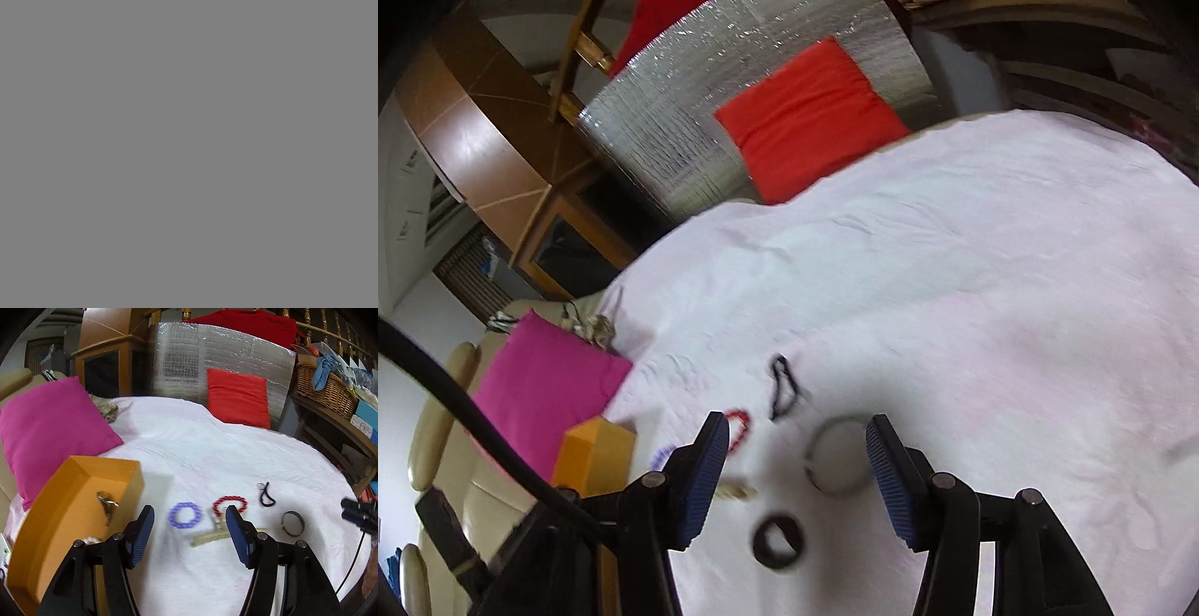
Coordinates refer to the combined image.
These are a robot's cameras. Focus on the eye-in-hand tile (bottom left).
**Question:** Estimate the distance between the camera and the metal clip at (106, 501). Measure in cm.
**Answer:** 23.7 cm

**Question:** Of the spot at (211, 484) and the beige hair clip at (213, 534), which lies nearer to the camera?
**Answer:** The beige hair clip at (213, 534)

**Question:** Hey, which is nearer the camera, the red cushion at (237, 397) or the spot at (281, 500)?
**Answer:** The spot at (281, 500)

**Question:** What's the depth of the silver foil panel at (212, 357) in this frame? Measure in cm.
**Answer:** 72.0 cm

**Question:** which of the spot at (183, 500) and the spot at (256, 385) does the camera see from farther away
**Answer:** The spot at (256, 385)

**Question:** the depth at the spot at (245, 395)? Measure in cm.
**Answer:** 73.9 cm

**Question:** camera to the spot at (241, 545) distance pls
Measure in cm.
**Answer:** 7.4 cm

